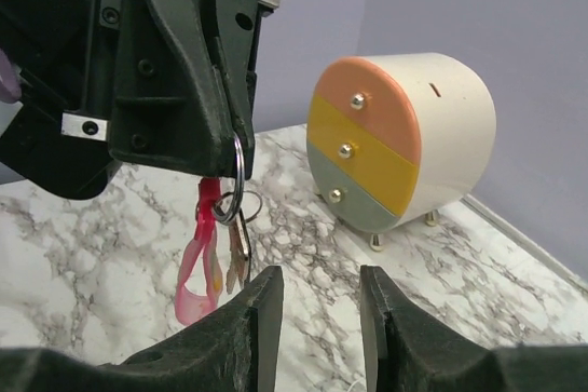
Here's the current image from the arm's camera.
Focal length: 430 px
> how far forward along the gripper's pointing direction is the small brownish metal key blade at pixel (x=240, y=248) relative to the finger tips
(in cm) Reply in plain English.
Projected onto the approach axis, the distance from the fingertips to the small brownish metal key blade at pixel (x=240, y=248) comes to 0.7 cm.
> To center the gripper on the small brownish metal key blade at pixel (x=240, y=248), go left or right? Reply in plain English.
To grasp the small brownish metal key blade at pixel (x=240, y=248), the jaws have to slide left.
